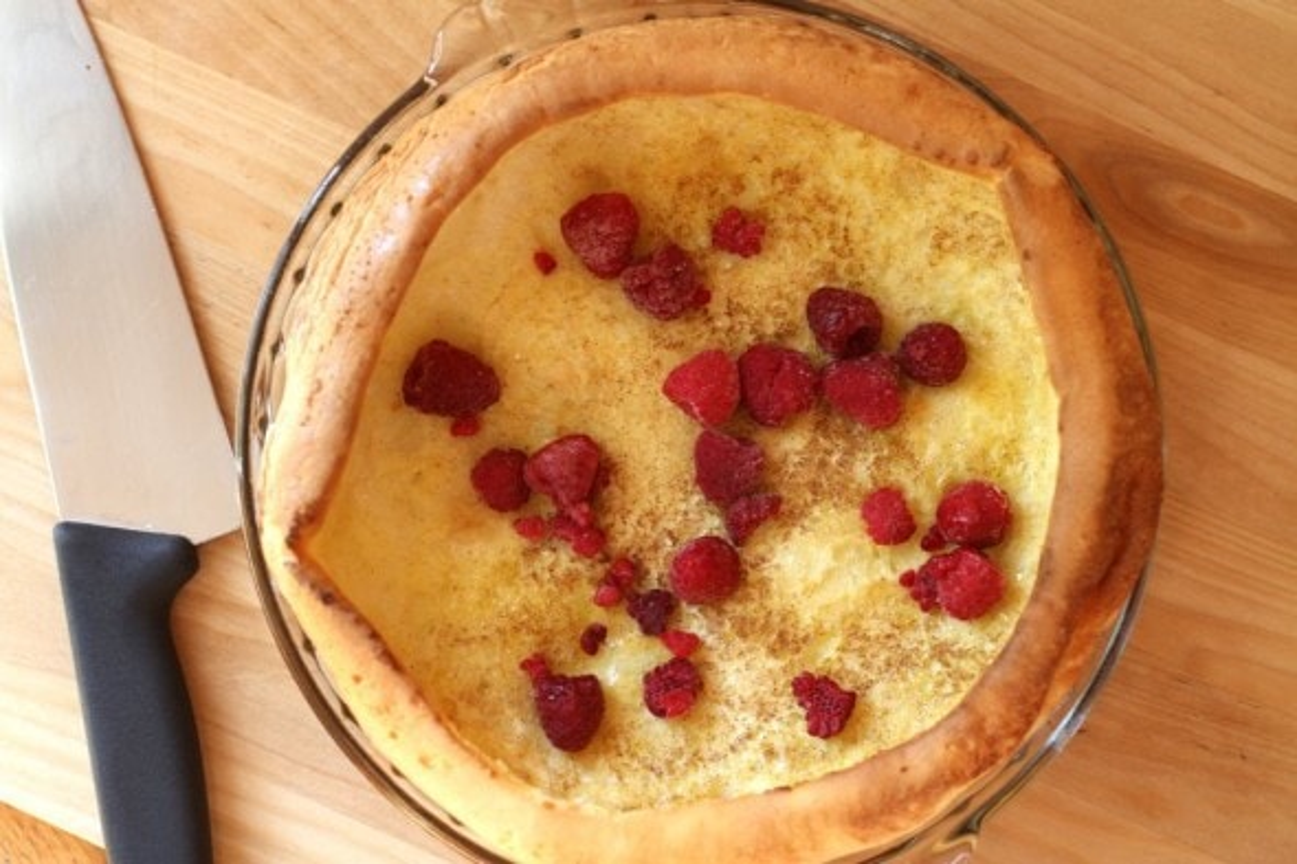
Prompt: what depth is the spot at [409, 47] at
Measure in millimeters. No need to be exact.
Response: 613

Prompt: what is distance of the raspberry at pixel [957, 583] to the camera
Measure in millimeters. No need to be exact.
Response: 575

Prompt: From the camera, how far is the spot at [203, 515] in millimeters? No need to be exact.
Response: 621

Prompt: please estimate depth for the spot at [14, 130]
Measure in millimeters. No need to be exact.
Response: 612

